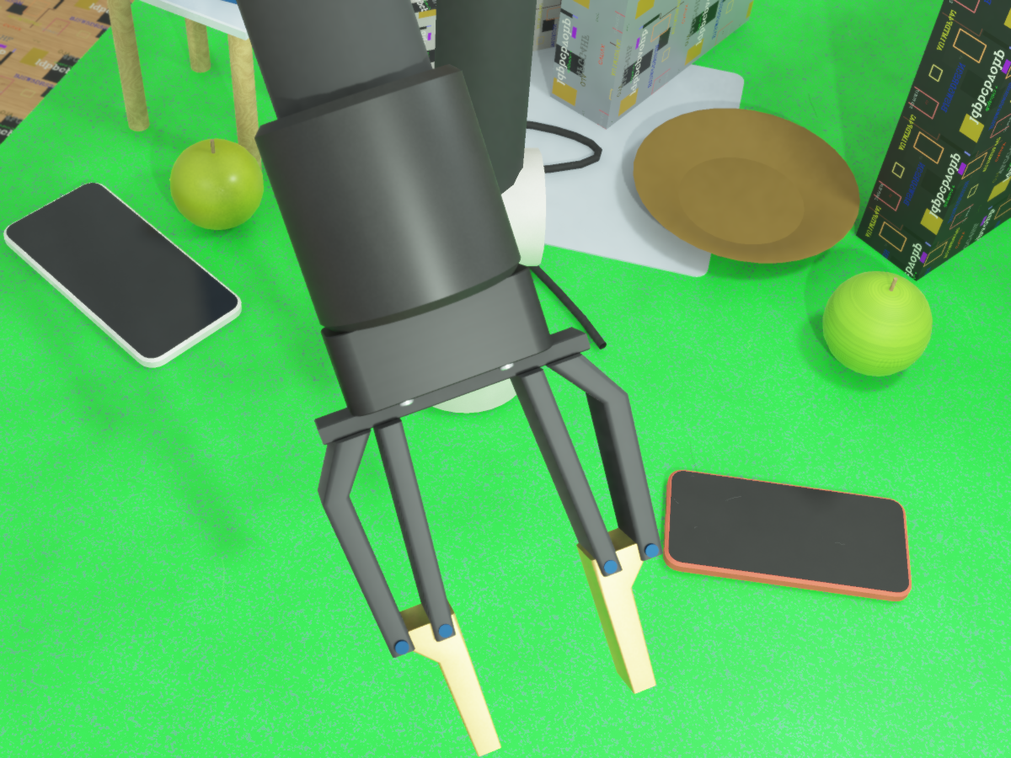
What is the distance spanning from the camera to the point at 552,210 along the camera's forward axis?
97.1 cm

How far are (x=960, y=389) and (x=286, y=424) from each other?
0.432 meters

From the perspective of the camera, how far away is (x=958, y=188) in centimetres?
88.8

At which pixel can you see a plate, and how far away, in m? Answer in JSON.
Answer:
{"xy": [746, 185], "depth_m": 0.996}

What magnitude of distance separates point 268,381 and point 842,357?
0.361 m

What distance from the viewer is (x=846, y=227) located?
3.117 ft

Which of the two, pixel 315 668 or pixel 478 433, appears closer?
pixel 315 668

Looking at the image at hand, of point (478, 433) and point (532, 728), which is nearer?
point (532, 728)

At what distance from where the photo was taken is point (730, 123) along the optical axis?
1.020 m

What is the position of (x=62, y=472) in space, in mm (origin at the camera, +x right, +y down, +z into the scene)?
(-257, 54, 801)

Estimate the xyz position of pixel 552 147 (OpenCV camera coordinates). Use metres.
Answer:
(0.034, -0.170, 1.013)

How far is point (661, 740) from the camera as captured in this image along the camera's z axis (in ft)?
2.367

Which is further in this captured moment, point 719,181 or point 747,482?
point 719,181

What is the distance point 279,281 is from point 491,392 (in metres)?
0.174

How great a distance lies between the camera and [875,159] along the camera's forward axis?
103.4cm

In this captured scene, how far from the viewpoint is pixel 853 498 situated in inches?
32.31

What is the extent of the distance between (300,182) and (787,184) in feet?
2.143

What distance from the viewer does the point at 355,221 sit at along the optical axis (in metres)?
0.406
